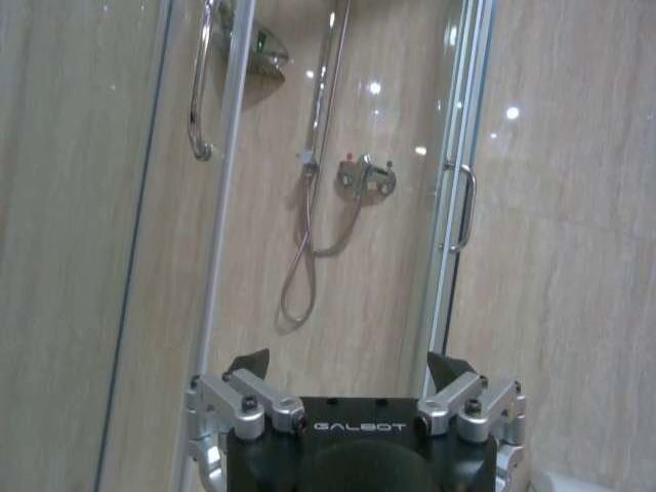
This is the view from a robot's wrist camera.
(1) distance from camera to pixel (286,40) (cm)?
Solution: 129 centimetres
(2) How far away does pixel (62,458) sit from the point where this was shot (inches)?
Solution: 31 inches
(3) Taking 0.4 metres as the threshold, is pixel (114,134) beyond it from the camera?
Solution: yes
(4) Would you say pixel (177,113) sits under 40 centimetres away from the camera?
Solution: no
